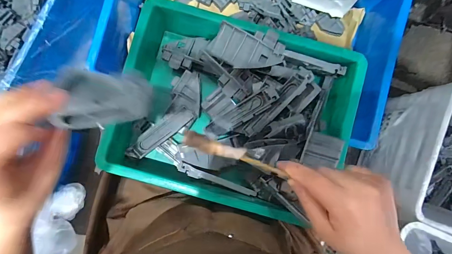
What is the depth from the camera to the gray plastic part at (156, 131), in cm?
43.4
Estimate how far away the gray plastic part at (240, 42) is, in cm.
38.3
